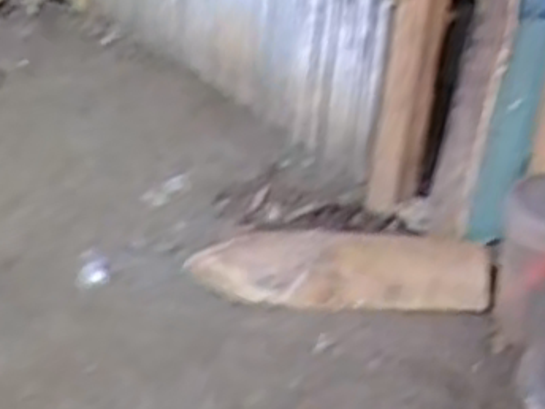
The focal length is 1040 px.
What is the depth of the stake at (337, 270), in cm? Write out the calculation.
Opposite edges: (184, 263), (493, 278)
True span ≈ 29.6 cm
Span in pixels = sqrt((493 - 184)^2 + (278 - 263)^2) = 309 px
Distance = focal length * true span / span in pixels = 1040 * 29.6 / 309 = 99.6 cm
